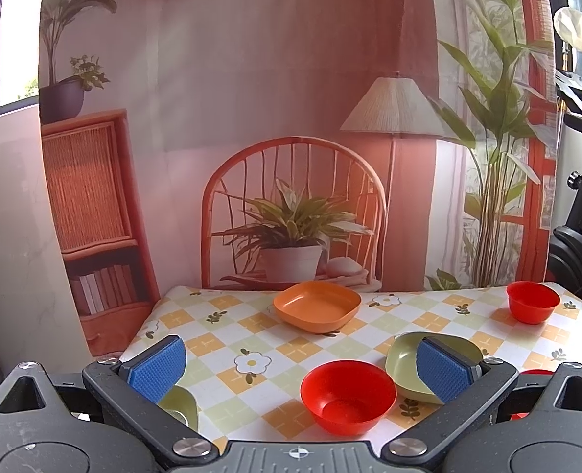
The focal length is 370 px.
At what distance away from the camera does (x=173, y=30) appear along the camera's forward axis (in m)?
0.625

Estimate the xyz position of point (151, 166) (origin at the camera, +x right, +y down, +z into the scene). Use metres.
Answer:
(-0.291, -0.148, 0.720)

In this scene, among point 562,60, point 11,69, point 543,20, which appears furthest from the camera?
point 562,60

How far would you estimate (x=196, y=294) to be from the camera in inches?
31.22

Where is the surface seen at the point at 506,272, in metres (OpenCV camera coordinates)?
(0.598, 0.096, 0.888)

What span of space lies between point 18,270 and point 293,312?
101.4 centimetres

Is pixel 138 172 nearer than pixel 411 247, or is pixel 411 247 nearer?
pixel 138 172

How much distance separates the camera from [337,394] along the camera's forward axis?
46.1 centimetres

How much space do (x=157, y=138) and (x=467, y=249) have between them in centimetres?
78.5

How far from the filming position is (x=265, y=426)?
43.1 centimetres

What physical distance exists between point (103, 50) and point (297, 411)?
0.749 meters

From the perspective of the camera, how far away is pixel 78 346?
3.726ft

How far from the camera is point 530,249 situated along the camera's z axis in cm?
86.4

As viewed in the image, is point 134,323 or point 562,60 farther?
point 562,60

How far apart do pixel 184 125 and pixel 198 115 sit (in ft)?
0.119

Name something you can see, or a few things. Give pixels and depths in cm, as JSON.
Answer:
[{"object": "red bowl", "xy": [348, 396], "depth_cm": 45.8}]

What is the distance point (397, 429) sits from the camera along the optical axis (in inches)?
16.13

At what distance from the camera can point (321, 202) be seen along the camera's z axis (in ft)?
2.652
